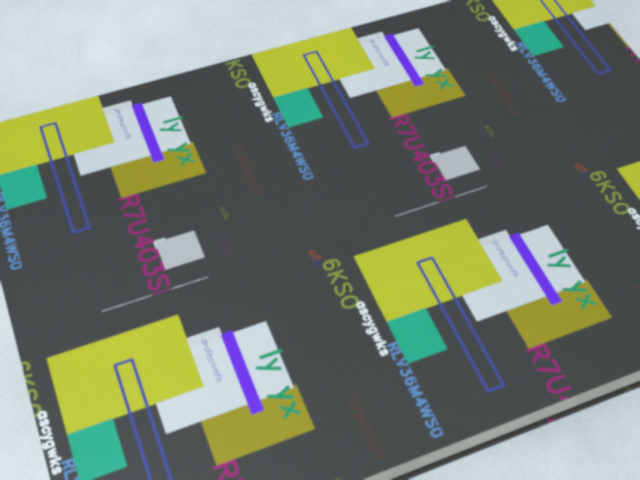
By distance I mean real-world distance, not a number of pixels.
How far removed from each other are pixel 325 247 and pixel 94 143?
0.078 meters

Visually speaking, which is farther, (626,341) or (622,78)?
(622,78)

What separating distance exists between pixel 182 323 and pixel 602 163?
0.438 feet

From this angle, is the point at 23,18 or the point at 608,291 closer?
the point at 608,291

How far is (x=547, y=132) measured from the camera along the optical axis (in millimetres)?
282

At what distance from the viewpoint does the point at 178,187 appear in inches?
10.51

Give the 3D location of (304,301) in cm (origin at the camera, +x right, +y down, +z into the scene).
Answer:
(-0.4, 1.7, 24.7)

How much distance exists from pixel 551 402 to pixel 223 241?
0.321 feet

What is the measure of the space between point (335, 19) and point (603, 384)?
16.4cm

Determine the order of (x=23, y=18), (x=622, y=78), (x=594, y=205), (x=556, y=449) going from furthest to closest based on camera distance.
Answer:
(x=23, y=18) > (x=622, y=78) > (x=594, y=205) > (x=556, y=449)

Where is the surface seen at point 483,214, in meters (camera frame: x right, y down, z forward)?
(0.047, -0.007, 0.264)

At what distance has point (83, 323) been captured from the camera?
9.50 inches

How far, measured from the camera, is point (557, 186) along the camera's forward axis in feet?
0.887

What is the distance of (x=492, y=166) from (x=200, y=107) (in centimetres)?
9.1

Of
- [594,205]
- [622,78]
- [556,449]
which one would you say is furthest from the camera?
[622,78]

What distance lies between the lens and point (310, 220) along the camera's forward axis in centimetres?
26.1

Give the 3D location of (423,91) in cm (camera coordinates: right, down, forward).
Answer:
(3.3, -4.7, 29.0)

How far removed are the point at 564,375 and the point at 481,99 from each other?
0.315 ft

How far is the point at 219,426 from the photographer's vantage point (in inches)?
8.90

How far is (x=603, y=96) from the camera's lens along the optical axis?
0.954 ft

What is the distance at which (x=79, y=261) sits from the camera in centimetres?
25.2

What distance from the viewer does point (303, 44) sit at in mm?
301
